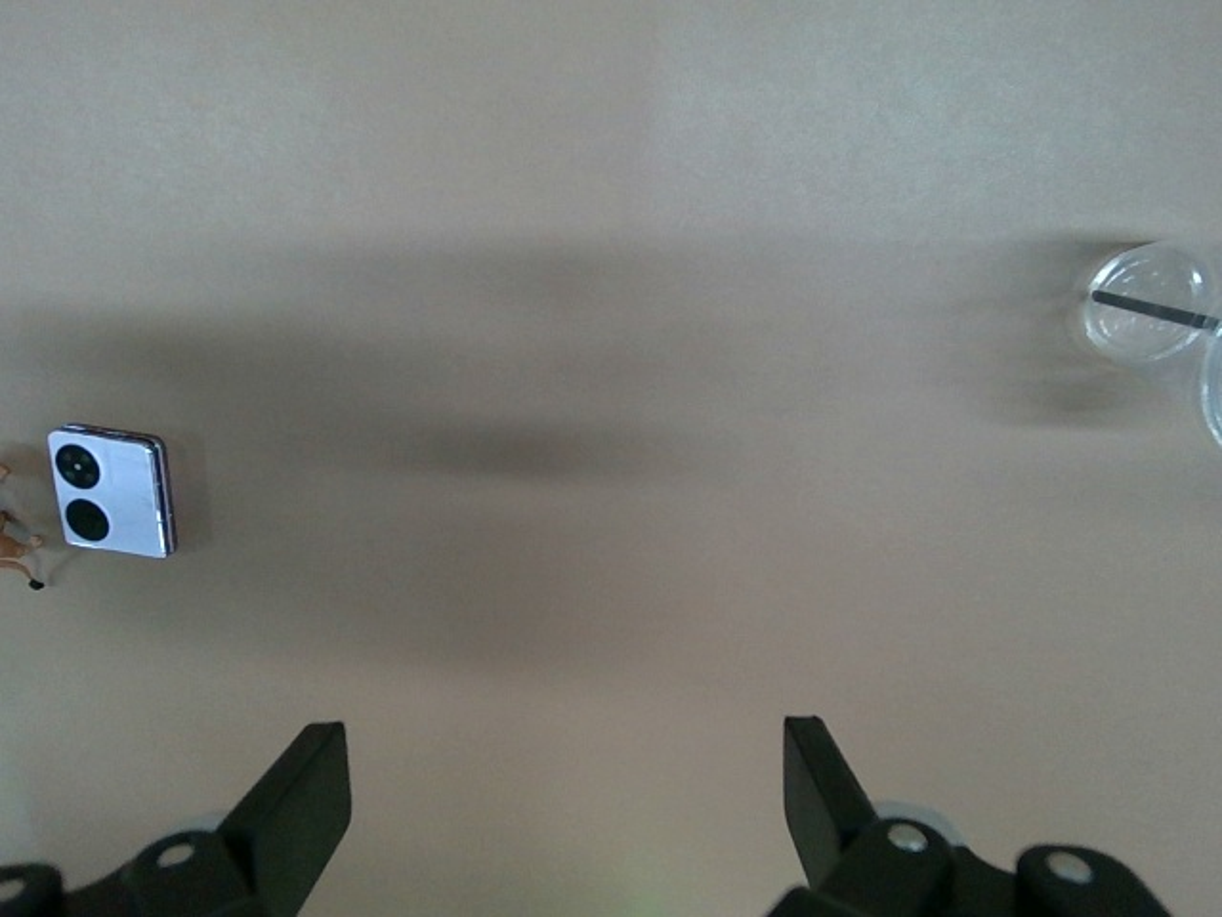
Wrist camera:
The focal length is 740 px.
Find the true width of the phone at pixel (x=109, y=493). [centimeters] 8
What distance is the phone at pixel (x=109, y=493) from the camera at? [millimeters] 492
